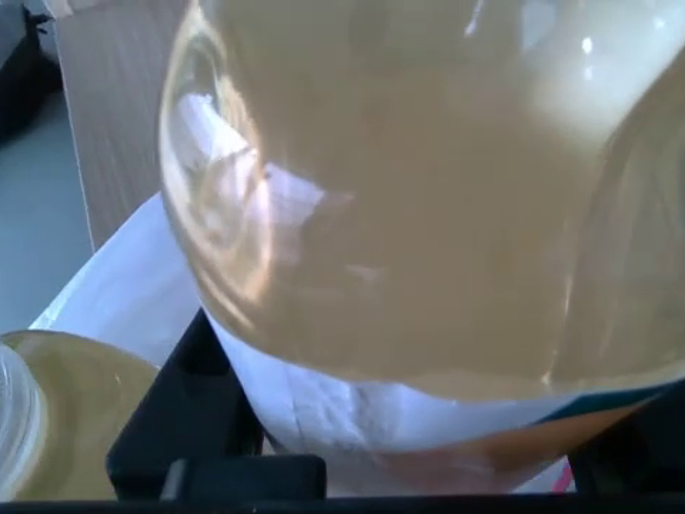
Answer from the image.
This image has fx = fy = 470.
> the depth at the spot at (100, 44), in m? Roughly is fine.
0.48 m
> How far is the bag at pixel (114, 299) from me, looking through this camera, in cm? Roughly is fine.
24 cm
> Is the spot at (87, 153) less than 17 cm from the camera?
no
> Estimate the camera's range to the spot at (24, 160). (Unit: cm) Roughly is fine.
149 cm
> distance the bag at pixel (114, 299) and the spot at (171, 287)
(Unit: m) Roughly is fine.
0.03 m
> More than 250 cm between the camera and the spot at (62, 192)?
no
